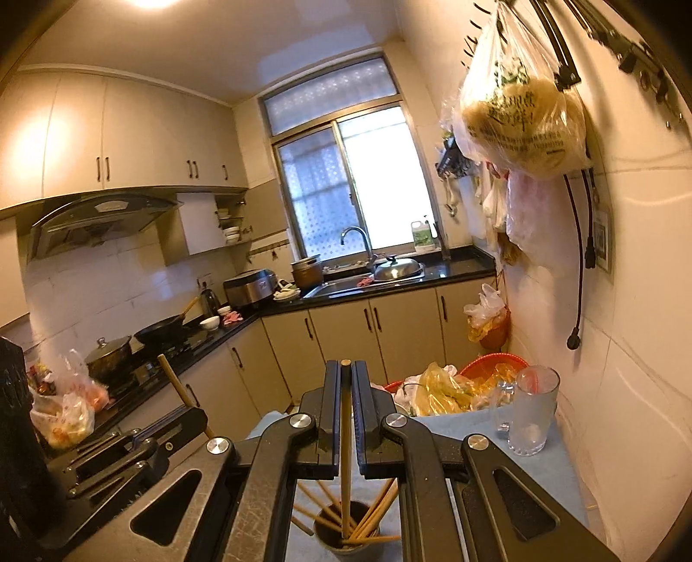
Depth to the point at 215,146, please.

Relative to the camera, the point at 215,146 sits at a depth of 1594 mm.

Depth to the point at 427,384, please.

Relative to the camera, the point at 427,384 sits at a depth of 761 mm.

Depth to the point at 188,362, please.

Relative to the camera, the point at 188,362 sits at a depth of 1074 mm.

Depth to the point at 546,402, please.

Relative to the camera, the point at 546,402 sits at a depth of 290 mm.

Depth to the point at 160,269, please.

Relative to the camera, the point at 160,269 sits at a depth of 1493 mm.

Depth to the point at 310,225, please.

Relative to the camera, the point at 310,225 sits at a depth of 2112 mm.

